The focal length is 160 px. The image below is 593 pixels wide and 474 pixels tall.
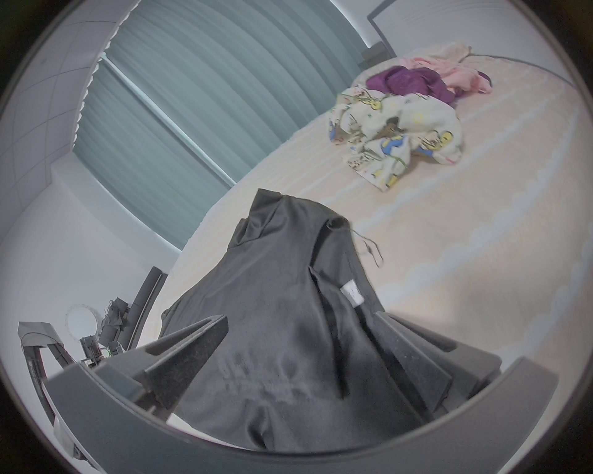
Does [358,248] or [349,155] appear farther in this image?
[349,155]

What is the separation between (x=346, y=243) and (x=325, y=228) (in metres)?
0.033

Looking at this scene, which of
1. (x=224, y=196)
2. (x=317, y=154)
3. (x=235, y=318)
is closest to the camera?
(x=235, y=318)

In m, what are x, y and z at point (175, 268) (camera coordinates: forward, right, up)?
(0.825, -0.740, -0.195)

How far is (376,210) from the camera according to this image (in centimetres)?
15.8

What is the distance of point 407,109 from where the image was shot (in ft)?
0.446

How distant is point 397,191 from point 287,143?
2.957ft

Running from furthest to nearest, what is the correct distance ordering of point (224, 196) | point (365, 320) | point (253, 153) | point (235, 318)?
1. point (253, 153)
2. point (224, 196)
3. point (235, 318)
4. point (365, 320)

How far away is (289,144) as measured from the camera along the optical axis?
2.682ft

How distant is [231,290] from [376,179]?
26.2 centimetres

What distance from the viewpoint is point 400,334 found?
61mm

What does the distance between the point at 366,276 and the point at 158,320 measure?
0.780 metres

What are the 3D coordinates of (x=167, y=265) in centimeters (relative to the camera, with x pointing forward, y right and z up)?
(194.1, -190.0, -42.4)

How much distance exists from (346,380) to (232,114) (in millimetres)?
1671

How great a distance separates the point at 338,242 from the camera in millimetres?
164

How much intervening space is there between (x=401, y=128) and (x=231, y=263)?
1.166 feet

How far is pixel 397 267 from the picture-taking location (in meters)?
0.111

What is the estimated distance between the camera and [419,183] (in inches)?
5.44

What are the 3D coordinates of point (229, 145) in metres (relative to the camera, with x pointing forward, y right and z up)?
(1.311, -0.632, 0.860)

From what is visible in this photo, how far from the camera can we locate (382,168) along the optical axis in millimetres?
171

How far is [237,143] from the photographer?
130.9 cm

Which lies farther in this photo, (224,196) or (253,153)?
(253,153)

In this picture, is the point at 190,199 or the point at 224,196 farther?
the point at 190,199
